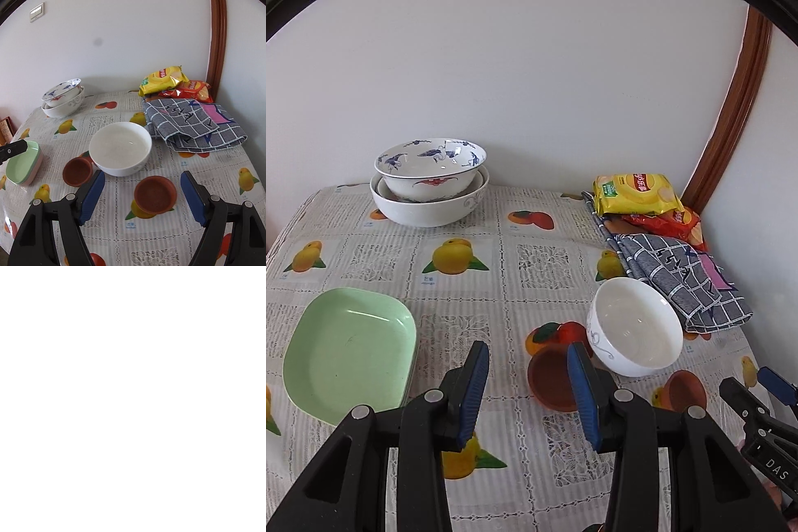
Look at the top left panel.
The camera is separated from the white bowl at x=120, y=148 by 11.1 inches.
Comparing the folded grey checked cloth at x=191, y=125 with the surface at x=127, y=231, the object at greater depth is the folded grey checked cloth at x=191, y=125.
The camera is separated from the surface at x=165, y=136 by 9.4 inches.
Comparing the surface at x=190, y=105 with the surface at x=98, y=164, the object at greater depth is the surface at x=190, y=105.
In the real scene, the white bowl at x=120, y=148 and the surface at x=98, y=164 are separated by 3.3 inches, point to point.
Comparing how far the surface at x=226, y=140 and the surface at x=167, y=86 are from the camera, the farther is the surface at x=167, y=86.
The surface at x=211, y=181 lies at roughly 8.3 inches from the camera.
